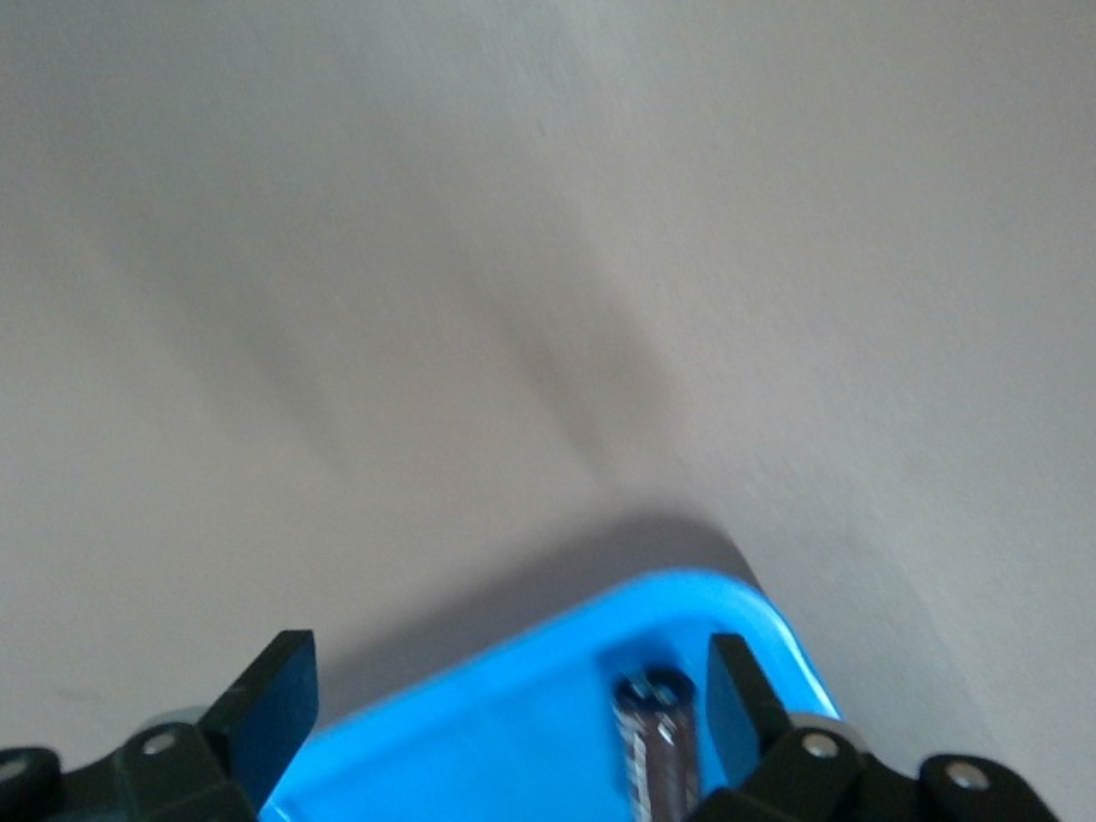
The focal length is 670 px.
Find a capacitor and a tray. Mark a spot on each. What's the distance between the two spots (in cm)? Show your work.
Capacitor: pixel (660, 737), depth ≈ 21.8 cm
Tray: pixel (512, 720), depth ≈ 25.2 cm
Offset across the image ≈ 5.2 cm
Depth offset = 25.2 − 21.8 = 3.4 cm
Total distance = √(offset across the image² + depth offset²) = √(5.2² + 3.4²) = 6.2 cm
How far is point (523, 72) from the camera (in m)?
0.208
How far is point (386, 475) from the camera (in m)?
0.241
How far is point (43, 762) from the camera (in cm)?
9.9
